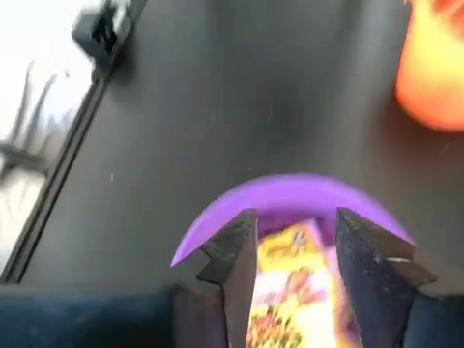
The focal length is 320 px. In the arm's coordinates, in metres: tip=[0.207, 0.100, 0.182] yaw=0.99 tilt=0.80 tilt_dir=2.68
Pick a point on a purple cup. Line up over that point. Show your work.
Purple cup: pixel (289, 197)
Spot straight below the gripper: (302, 267)
Error right in the image: about -0.006 m
Error up in the image: about 0.040 m
Image right, in the arm's axes = (cos(yaw), sin(yaw)) = (cos(0.99), sin(0.99)) = (0.549, 0.836)
Image up, in the arm's axes = (-sin(yaw), cos(yaw)) = (-0.836, 0.549)
Move = error right * image right + error up * image up = -0.006 * (0.549, 0.836) + 0.040 * (-0.836, 0.549) = (-0.037, 0.017) m
New position = tip + move = (0.207, 0.100) + (-0.037, 0.017) = (0.170, 0.117) m
Length of the move = sqrt((-0.037)^2 + 0.017^2) = 0.041 m
Lined up already (within 0.02 m)? 0.041 >= 0.02, so no
